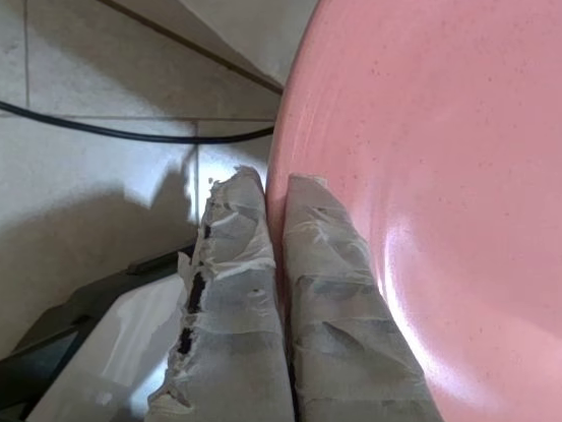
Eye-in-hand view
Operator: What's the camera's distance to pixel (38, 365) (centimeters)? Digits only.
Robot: 47.6
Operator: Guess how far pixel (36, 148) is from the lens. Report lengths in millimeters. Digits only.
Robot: 671
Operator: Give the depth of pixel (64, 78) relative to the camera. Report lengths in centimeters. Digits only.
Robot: 68.0
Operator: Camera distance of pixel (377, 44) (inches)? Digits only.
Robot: 6.2
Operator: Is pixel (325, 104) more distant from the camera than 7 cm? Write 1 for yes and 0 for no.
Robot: 1
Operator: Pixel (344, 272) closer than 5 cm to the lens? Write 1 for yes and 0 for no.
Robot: 0
